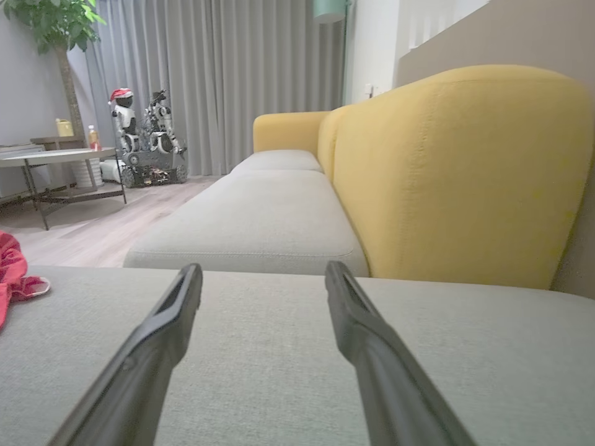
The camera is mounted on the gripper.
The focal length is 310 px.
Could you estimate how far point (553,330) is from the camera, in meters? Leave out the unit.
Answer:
0.352
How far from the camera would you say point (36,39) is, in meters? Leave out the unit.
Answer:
2.605
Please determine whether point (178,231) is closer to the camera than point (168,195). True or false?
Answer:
True
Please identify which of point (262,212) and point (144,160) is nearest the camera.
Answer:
point (262,212)
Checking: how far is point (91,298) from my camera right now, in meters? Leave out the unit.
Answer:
0.370
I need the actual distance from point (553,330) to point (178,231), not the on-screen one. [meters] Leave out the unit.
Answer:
0.677
